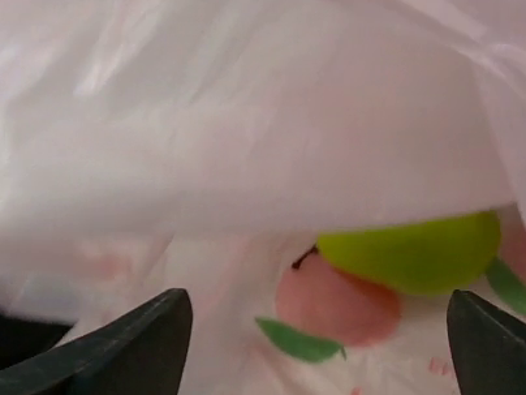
Q: Test item: indicate whether the bag at pixel (150, 102) is located left or right of the gripper. Reply in plain English.
A: Relative to the end effector, the bag at pixel (150, 102) falls on the left.
Q: to reach the smooth green fruit do the jaws go right? Yes or no?
A: yes
Q: How far back from the lens is the bag at pixel (150, 102) (centimeters)? A rough figure will do. Reply in plain English.
A: Looking through the camera, the bag at pixel (150, 102) is about 33 centimetres away.
Q: Need depth of the smooth green fruit from the camera. Measure in centimeters. A rough figure will do. Reply in plain English.
A: The depth of the smooth green fruit is 23 centimetres.
